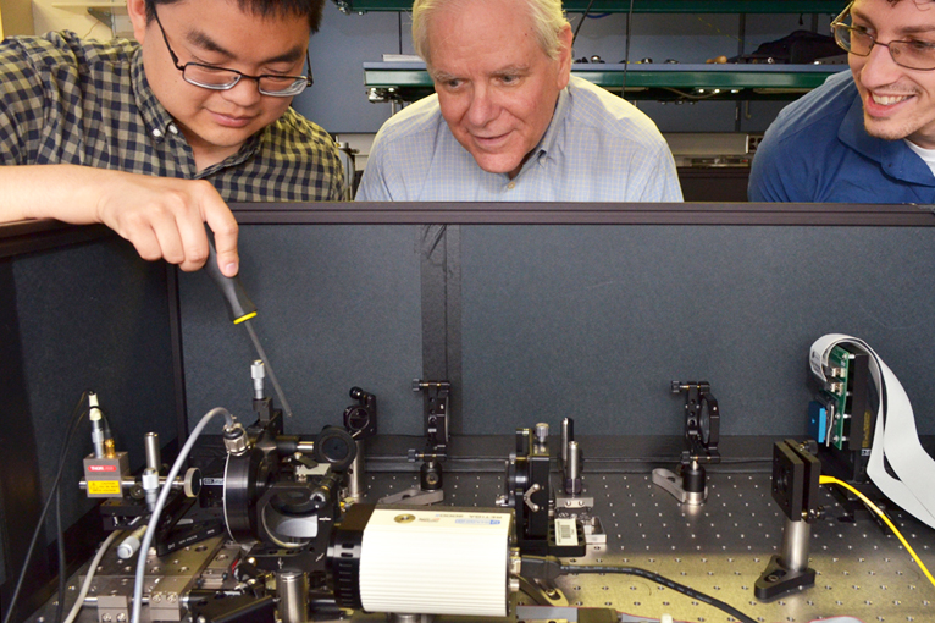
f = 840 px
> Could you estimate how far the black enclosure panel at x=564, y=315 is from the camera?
77.1 cm.
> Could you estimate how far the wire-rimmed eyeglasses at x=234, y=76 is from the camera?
82.0 cm.
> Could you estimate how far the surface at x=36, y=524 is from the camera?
58.6 cm.
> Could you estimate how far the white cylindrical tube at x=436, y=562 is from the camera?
50.5 cm.
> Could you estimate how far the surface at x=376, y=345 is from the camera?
77.5 cm.
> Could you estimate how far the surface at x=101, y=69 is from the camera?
91.0 cm.
